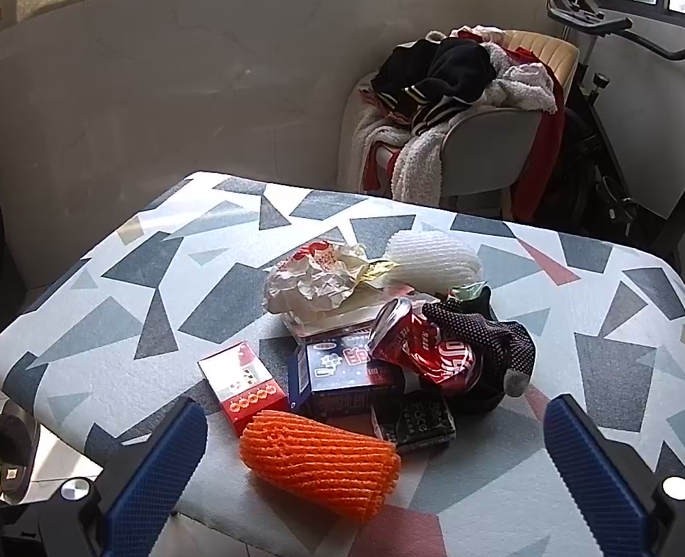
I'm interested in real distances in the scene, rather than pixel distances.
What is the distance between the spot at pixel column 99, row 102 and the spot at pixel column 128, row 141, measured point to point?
17.7 centimeters
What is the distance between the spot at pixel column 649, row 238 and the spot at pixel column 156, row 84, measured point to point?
156.5 centimeters
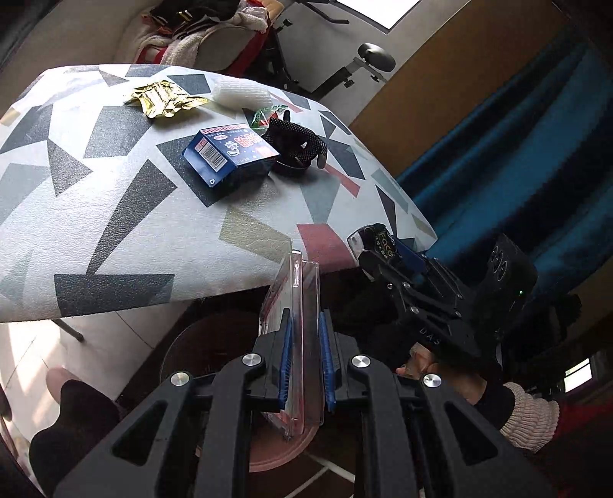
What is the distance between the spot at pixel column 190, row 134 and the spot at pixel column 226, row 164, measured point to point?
12.0 centimeters
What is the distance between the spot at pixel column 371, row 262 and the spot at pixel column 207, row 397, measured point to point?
17.0 centimeters
